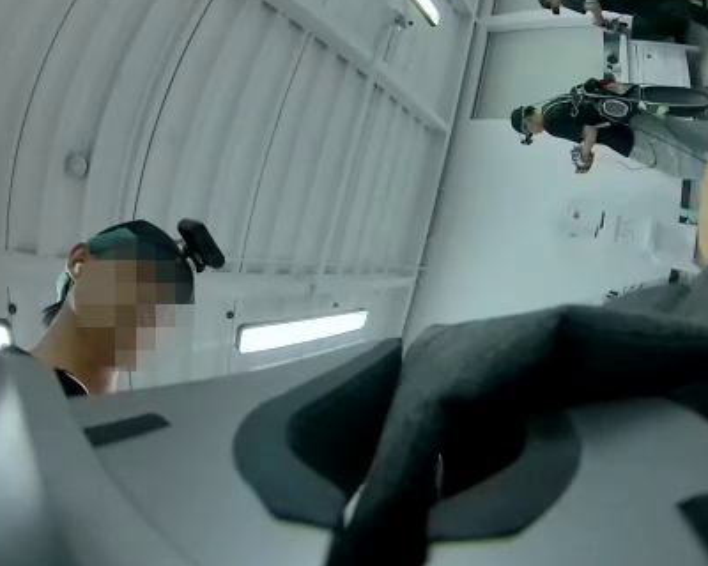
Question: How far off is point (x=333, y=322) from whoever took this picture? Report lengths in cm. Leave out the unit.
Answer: 206

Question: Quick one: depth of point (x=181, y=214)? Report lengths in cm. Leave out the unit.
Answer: 144

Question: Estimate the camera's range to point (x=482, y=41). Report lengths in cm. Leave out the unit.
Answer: 222

